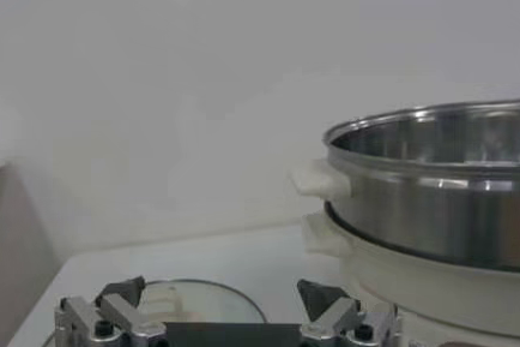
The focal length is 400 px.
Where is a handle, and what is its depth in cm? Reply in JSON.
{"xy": [319, 181], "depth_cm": 34.5}
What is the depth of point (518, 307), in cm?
26.3
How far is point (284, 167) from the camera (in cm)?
72.0
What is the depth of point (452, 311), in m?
0.290
